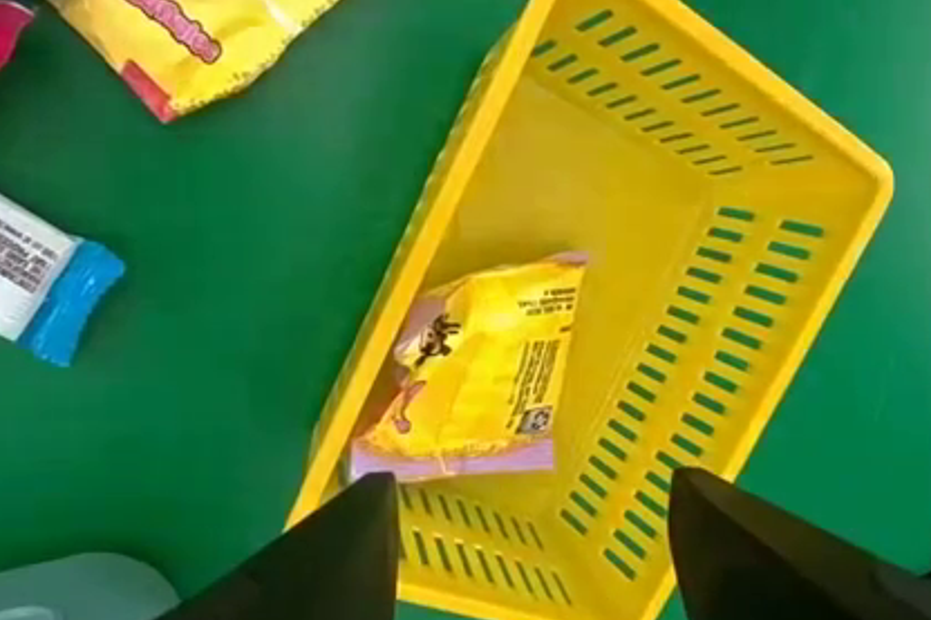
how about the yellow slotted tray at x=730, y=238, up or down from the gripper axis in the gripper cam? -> up
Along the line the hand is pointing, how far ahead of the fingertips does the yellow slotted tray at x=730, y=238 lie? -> 135 millimetres
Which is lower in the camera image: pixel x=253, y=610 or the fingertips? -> pixel x=253, y=610
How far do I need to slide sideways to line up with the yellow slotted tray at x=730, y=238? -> right 73 millimetres
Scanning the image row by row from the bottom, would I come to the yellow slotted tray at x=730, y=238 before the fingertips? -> no
